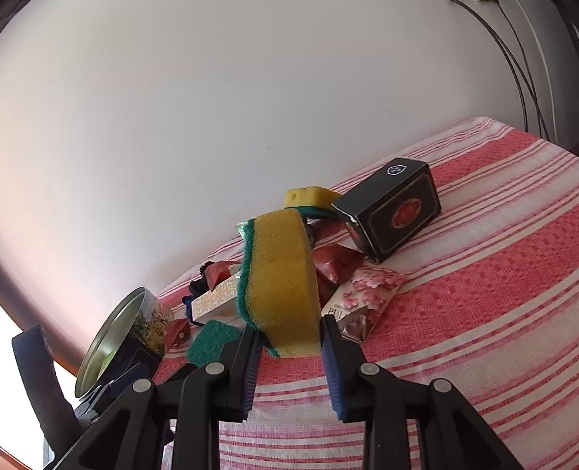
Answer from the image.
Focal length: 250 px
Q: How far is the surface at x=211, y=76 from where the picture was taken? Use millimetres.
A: 315 millimetres
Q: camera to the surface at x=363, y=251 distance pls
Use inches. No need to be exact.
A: 9 inches
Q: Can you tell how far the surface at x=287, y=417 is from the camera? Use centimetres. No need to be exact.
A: 14 centimetres
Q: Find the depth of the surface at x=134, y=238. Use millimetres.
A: 459 millimetres
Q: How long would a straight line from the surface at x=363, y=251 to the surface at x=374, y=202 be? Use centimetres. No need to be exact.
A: 5 centimetres
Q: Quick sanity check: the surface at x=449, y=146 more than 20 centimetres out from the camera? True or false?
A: True
